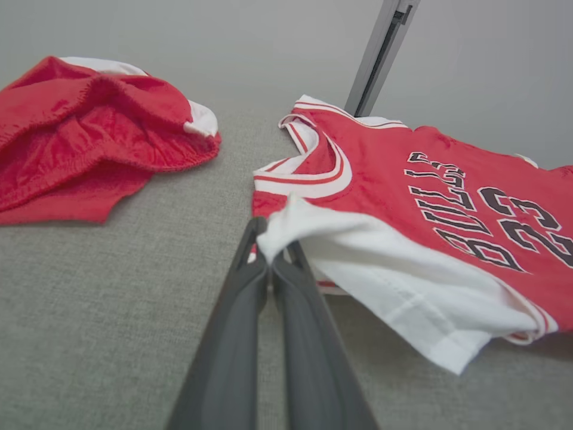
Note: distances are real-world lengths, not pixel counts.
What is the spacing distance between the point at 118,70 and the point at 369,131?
28.2 cm

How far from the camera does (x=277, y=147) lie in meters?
0.29

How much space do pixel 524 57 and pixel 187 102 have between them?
2.318 feet

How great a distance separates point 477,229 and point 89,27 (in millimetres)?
786

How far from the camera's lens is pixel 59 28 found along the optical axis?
1.917ft

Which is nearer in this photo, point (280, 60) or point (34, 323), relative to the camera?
point (34, 323)

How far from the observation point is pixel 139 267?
0.536 feet

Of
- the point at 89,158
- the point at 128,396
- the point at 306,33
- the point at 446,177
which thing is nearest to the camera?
the point at 128,396

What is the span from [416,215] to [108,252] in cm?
22.2

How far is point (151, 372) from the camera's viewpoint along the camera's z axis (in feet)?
0.43

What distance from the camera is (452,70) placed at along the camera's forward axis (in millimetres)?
624

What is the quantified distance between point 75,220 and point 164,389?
0.384 ft

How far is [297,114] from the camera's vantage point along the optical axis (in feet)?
1.10

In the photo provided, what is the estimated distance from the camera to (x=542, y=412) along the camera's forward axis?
0.15m

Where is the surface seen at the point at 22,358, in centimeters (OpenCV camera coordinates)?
(-11.7, 6.4, 12.3)

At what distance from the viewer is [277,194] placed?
21.9 centimetres

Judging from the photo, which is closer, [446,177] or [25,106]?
[25,106]

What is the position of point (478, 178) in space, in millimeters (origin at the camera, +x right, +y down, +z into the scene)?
(210, -39, 321)

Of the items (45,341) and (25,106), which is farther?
(25,106)

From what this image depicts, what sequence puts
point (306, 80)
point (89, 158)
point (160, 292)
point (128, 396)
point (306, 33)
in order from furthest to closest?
point (306, 80) → point (306, 33) → point (89, 158) → point (160, 292) → point (128, 396)

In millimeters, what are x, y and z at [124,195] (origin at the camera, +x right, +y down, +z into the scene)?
(-107, -13, 188)

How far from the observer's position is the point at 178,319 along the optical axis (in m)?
0.15

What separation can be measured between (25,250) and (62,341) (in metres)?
0.06
